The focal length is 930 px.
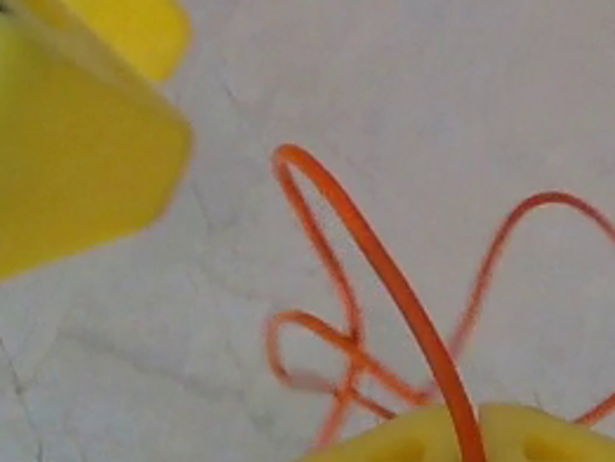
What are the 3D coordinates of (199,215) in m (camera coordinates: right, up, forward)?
(-0.031, 0.005, 0.285)

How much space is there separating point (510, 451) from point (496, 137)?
18.4cm

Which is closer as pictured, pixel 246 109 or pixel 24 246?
pixel 24 246

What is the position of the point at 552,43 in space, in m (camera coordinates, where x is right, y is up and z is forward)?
(0.072, 0.055, 0.263)

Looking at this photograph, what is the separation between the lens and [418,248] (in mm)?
250

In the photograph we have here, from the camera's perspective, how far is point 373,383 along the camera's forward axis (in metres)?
0.237

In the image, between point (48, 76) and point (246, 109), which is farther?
point (246, 109)

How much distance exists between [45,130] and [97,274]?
0.194m

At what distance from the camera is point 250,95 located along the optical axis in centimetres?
30.1

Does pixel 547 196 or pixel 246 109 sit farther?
pixel 246 109

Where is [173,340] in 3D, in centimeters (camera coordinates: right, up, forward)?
(-3.5, -2.9, 26.7)

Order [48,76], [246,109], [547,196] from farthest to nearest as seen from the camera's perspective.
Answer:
1. [246,109]
2. [547,196]
3. [48,76]

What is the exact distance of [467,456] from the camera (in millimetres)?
81

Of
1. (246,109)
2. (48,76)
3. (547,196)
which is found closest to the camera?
(48,76)

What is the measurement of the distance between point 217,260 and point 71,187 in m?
0.169

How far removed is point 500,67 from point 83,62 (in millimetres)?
186

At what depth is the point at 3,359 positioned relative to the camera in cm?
28.7

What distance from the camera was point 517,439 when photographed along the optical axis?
8.3cm

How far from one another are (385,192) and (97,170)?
16.2 cm

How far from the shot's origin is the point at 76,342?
11.01 inches

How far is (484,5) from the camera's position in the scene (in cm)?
28.1

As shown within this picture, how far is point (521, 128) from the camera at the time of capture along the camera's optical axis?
0.254 meters

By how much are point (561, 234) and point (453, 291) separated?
31 mm
